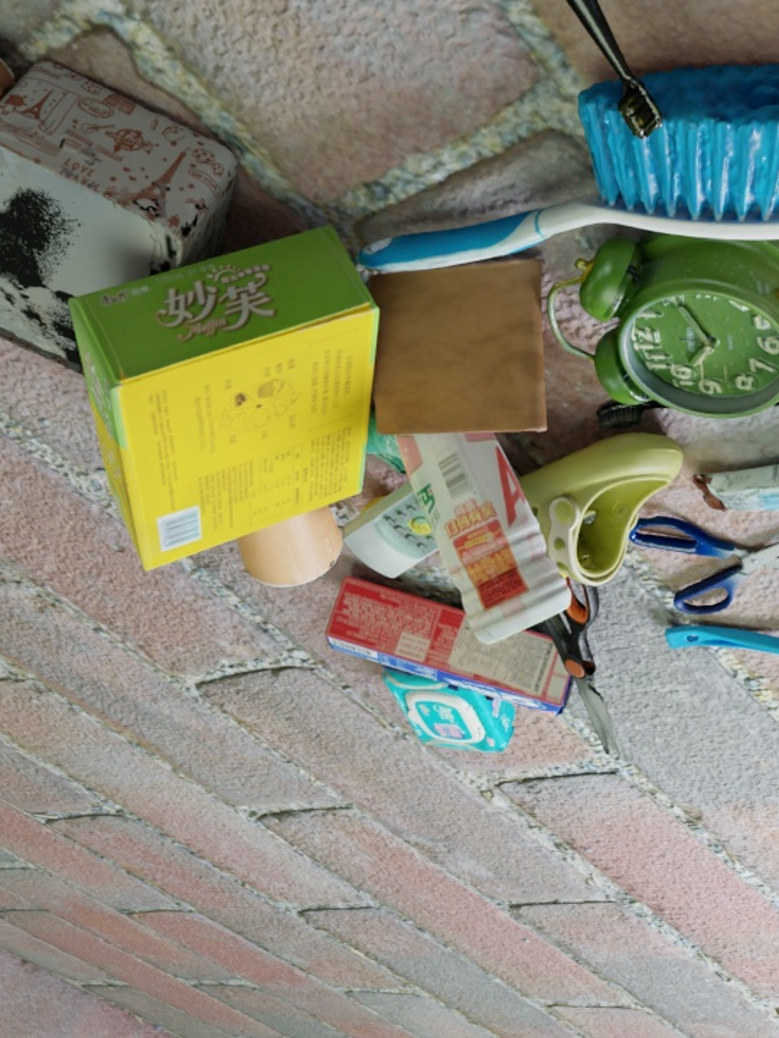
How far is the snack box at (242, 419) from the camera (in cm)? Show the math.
Edge pixels: (95, 428), (377, 345)
Physical size ≈ 18.0 cm
Apparent size = √((377 − 95)² + (428 − 345)²) = 294 px
Focal length ≈ 1320 px
Distance = focal length × physical size / apparent size = 1320 × 18.0 / 294 = 80.8 cm
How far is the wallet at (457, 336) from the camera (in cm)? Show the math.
Edge pixels: (376, 347), (544, 347)
Physical size ≈ 10.1 cm
Apparent size = 544 − 376 = 168 px
Distance = focal length × physical size / apparent size = 1320 × 10.1 / 168 = 79.4 cm
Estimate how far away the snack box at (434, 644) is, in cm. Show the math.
Edge pixels: (332, 609), (570, 681)
Physical size ≈ 20.8 cm
Apparent size = √((570 − 332)² + (681 − 609)²) = 249 px
Distance = focal length × physical size / apparent size = 1320 × 20.8 / 249 = 110.3 cm
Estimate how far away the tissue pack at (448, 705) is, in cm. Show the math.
Edge pixels: (383, 681), (515, 715)
Physical size ≈ 12.3 cm
Apparent size = √((515 − 383)² + (715 − 681)²) = 136 px
Distance = focal length × physical size / apparent size = 1320 × 12.3 / 136 = 119.4 cm
